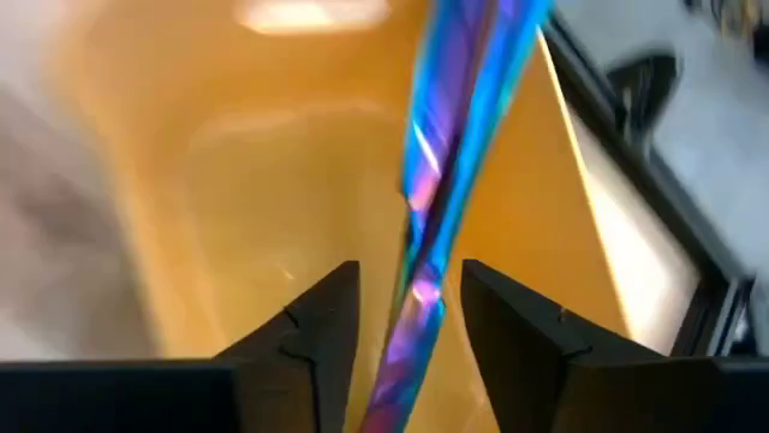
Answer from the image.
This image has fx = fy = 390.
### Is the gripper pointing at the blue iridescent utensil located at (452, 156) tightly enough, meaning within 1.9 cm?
no

